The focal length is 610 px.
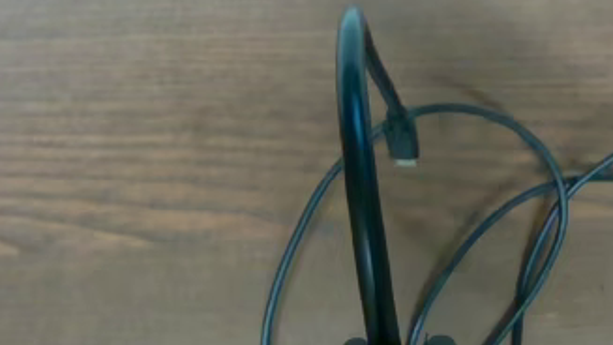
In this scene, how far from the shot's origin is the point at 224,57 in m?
0.395

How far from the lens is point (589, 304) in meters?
0.309

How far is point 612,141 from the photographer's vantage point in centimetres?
34.0

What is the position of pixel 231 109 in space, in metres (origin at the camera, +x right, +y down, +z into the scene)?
(-0.044, -0.038, 0.380)

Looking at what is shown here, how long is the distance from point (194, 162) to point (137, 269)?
0.067m

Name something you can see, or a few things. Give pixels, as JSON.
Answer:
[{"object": "thin black cable", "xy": [306, 218]}]

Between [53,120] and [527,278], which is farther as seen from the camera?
[53,120]

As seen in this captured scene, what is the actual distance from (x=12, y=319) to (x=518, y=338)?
0.268 m

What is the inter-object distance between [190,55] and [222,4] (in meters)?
0.042

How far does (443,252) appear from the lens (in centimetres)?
33.1

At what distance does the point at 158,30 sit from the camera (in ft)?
1.338

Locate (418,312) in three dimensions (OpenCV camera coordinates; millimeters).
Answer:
(60, 74, 321)

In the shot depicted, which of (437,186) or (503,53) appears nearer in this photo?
(437,186)

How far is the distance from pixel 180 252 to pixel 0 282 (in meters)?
0.097

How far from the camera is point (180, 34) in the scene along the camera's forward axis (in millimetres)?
405

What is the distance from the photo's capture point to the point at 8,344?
345mm

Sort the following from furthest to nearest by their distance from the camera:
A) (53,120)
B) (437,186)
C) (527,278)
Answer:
(53,120)
(437,186)
(527,278)

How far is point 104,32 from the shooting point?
412 millimetres
